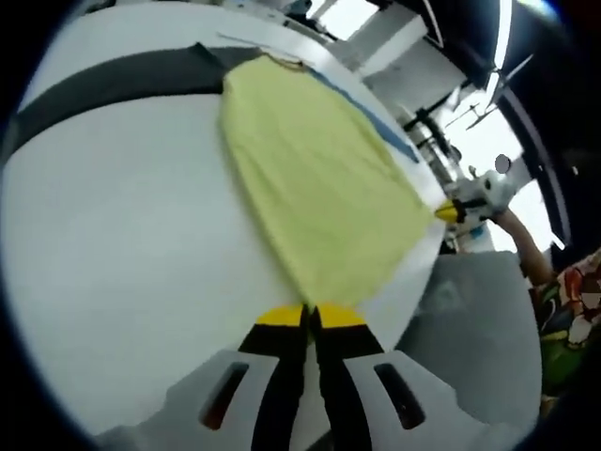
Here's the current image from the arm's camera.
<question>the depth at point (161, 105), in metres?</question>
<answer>About 0.119 m.</answer>
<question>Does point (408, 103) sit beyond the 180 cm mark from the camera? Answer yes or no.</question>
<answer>Yes.</answer>
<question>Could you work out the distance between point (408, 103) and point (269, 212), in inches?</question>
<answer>About 194.3 in.</answer>
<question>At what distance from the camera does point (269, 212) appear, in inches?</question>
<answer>The depth is 5.5 in.</answer>
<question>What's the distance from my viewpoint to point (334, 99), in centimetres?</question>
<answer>The camera is 34.6 cm from point (334, 99).</answer>
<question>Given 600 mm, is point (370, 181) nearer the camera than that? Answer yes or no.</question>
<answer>Yes.</answer>
